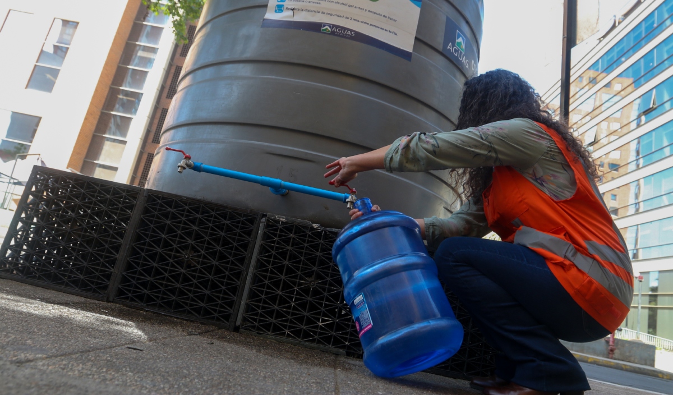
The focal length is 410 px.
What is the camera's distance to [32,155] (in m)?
21.7

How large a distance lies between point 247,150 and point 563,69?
263 centimetres

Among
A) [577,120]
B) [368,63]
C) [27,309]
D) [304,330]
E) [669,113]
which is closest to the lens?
[27,309]

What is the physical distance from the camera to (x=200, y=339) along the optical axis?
1.65 meters

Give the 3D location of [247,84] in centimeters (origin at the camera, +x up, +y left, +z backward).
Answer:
(64, 51, -235)

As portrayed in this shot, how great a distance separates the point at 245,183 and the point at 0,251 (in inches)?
53.3

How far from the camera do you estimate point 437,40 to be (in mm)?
2633

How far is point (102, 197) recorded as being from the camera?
211cm

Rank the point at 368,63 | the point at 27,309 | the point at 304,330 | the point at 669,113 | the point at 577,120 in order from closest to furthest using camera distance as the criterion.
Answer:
the point at 27,309
the point at 304,330
the point at 368,63
the point at 669,113
the point at 577,120

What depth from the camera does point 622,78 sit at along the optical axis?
24109mm

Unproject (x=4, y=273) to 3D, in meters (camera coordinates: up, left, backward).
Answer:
(-0.39, 1.71, -2.12)

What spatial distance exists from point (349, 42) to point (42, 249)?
1993mm

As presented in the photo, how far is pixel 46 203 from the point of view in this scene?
2168 mm

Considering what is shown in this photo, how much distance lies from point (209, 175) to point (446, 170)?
150 cm

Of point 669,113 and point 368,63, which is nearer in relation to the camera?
point 368,63

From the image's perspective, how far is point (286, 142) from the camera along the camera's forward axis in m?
2.24

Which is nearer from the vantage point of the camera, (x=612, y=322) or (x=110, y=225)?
(x=612, y=322)

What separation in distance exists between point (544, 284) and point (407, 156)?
69 cm

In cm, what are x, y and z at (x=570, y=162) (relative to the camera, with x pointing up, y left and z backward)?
(14, -93, -164)

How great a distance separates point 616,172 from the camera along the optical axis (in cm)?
2402

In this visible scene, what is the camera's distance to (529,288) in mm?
1518

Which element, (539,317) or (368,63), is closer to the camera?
(539,317)

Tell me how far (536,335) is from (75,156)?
27109 millimetres
